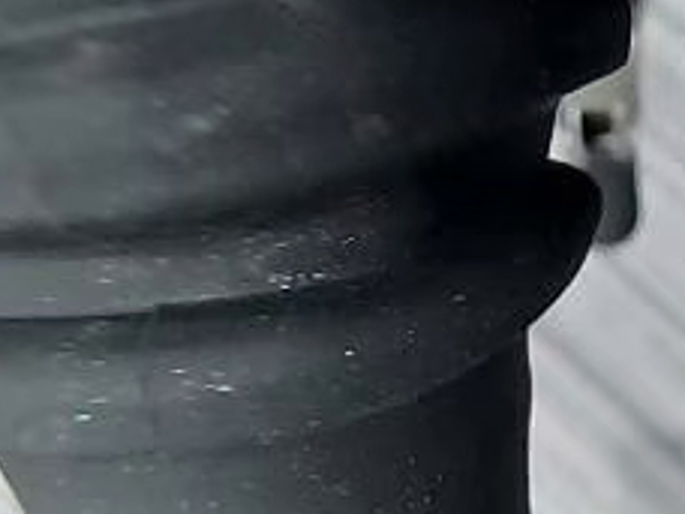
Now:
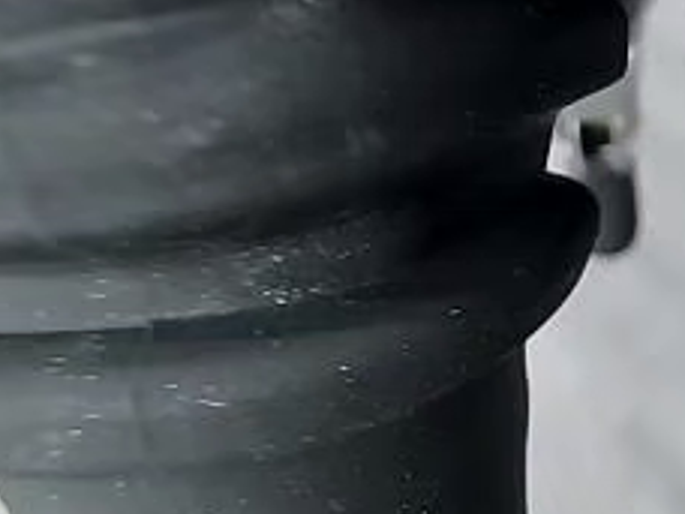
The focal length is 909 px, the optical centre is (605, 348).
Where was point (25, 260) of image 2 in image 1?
on the gripper
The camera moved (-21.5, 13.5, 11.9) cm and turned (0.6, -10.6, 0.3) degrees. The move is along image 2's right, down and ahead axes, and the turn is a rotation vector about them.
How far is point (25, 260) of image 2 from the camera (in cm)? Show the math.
Match in image 1: it moves with the camera, so can't triangulate
Depth by eye ≈ 5.0 cm
